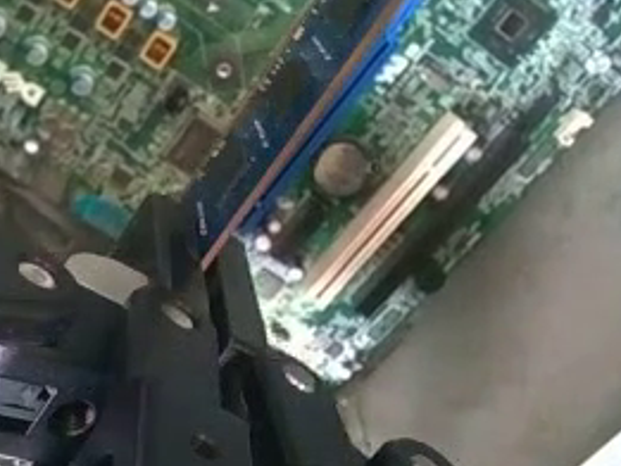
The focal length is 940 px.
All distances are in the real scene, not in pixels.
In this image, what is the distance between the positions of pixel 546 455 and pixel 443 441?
0.050 meters

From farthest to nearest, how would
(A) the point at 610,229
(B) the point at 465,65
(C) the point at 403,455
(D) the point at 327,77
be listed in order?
(B) the point at 465,65 → (A) the point at 610,229 → (D) the point at 327,77 → (C) the point at 403,455

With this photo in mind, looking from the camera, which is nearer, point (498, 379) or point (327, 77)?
point (327, 77)

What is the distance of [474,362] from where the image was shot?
0.345 metres

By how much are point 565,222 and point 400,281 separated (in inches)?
2.56

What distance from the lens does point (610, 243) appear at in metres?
0.322

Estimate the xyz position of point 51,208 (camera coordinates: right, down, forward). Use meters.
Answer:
(-0.085, -0.008, 0.301)

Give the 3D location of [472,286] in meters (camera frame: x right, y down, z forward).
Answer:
(0.060, 0.021, 0.372)

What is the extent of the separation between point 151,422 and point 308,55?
0.265 feet

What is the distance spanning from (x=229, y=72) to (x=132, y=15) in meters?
0.040

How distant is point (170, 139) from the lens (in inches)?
13.64

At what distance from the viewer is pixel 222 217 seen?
151 millimetres

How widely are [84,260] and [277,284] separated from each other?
0.247 meters

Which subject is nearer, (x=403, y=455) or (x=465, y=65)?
(x=403, y=455)

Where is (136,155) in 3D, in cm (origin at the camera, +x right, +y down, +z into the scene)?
(-6.5, -2.9, 34.9)

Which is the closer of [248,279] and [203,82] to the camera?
[248,279]

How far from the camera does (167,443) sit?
89 mm

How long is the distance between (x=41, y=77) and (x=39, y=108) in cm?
1.2

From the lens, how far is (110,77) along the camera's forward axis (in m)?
0.335

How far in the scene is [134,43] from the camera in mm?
331

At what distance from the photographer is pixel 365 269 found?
0.378 m

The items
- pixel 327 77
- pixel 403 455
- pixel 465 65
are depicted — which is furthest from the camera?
pixel 465 65

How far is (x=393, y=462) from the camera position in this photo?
11.5 cm
